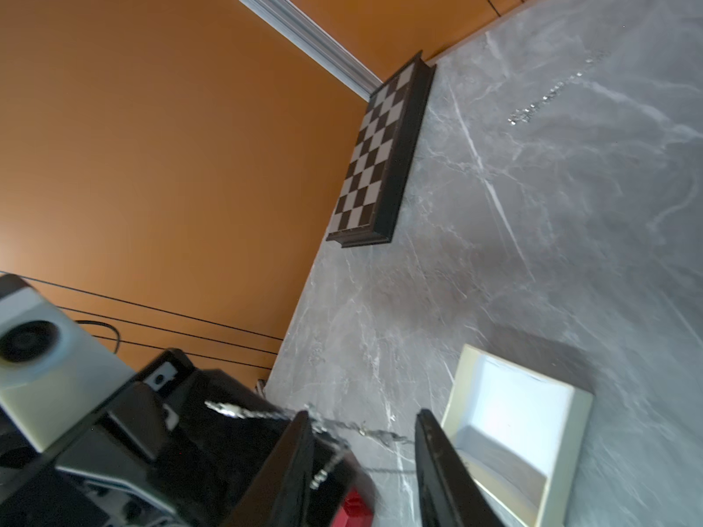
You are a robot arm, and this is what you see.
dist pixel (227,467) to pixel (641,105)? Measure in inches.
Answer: About 14.0 inches
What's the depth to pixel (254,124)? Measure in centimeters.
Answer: About 63.8 centimeters
